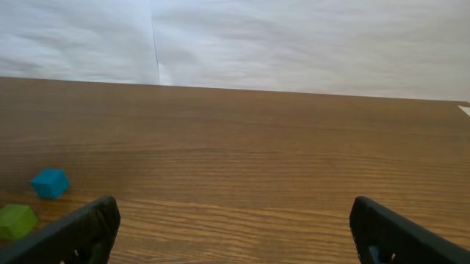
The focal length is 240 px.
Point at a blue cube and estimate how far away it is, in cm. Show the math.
Position in the image: (50, 182)
Edge pixels: (42, 170), (59, 196)
Span in pixels = √((59 − 42)² + (196 − 170)²) = 31 px
Actual span ≈ 4.3 cm
Depth = focal length × actual span / span in pixels = 240 × 4.3 / 31 = 33.3 cm
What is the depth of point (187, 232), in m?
0.276
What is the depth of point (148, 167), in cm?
37.1
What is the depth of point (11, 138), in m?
0.421
